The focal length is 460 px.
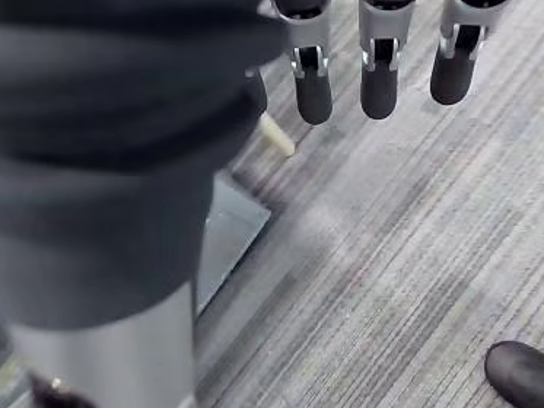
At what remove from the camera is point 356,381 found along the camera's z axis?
0.60 meters

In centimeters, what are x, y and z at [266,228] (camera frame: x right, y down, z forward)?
(-0.8, 3.7, 72.0)

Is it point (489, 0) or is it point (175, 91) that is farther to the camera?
point (489, 0)

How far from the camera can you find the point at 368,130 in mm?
706

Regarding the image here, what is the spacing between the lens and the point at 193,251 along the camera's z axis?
77 millimetres

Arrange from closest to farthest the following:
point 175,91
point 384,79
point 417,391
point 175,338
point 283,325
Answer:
point 175,91 → point 175,338 → point 384,79 → point 417,391 → point 283,325

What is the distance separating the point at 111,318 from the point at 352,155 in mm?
654

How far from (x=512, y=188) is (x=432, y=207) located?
0.11 meters

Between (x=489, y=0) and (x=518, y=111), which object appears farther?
(x=518, y=111)

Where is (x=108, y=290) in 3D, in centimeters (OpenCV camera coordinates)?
(-2.4, 1.3, 7.1)

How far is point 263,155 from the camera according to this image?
0.77 m

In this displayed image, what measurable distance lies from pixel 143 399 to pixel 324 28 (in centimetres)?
11.8

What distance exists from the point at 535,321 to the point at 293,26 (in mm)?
540

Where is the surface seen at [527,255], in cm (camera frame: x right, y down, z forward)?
(32.0, 6.5, 56.2)

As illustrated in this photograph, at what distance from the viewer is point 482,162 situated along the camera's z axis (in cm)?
61.9

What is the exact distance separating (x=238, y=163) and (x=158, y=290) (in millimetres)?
717

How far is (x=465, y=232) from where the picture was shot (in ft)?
1.96

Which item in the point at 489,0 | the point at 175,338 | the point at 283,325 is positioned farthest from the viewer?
the point at 283,325

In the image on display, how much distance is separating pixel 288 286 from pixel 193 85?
62.9 centimetres

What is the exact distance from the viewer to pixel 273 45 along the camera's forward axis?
6.9 centimetres

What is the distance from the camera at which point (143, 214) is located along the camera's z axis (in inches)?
2.60

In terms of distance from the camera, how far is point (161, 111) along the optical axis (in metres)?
0.06

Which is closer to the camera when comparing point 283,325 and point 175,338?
point 175,338
